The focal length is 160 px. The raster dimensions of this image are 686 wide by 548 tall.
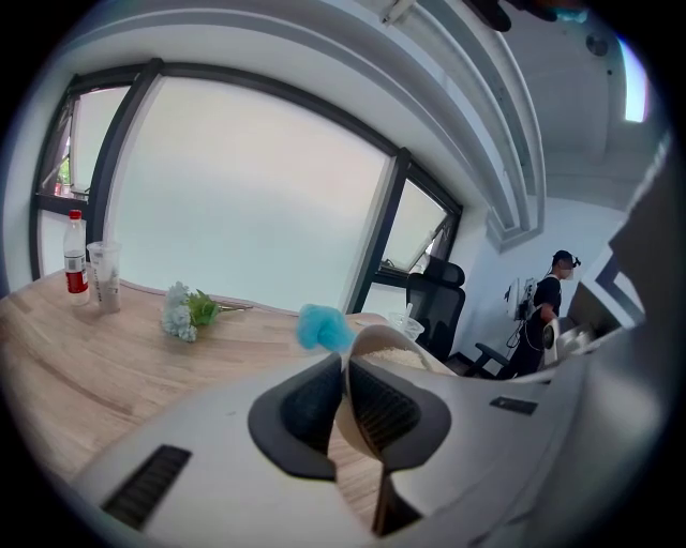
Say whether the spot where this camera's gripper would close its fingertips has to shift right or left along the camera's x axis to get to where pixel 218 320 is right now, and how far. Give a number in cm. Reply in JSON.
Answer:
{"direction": "left", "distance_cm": 33.3}

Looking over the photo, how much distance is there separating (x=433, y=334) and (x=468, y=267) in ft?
2.422

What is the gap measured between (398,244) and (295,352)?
1.256 meters

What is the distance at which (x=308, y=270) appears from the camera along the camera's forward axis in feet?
3.035

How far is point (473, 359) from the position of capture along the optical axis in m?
1.553

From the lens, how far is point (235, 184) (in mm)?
640

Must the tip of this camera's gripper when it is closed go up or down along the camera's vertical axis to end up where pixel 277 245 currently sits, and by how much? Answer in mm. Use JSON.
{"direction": "up", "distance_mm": 176}

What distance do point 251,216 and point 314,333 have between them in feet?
2.125

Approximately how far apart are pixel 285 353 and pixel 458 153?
4.449 ft

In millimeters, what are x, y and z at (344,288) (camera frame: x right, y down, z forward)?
(25, 132, 1072)

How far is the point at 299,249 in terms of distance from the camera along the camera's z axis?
0.871 metres

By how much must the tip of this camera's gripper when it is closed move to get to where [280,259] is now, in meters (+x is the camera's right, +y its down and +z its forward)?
(-0.335, -0.104, 0.728)

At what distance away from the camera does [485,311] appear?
1.586 meters

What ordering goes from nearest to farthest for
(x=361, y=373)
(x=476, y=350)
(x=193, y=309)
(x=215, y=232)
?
(x=361, y=373)
(x=193, y=309)
(x=215, y=232)
(x=476, y=350)

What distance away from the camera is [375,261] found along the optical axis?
0.997 meters

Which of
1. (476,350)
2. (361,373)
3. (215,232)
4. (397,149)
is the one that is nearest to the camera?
(361,373)

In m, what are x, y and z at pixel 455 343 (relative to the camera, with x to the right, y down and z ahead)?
(1.385, 0.904, 1.613)

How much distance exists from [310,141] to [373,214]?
569 mm

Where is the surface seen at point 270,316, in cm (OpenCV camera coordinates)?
(-22.3, 15.1, 47.7)

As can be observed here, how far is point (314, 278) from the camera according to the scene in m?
0.957

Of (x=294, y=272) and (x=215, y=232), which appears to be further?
(x=294, y=272)

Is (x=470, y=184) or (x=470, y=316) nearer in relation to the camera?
(x=470, y=184)

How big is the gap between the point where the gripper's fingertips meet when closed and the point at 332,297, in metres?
0.952

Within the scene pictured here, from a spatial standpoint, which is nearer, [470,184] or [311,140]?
[311,140]

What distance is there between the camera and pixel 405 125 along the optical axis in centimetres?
66.7

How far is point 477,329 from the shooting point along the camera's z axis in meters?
1.616

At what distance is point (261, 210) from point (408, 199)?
1.083m
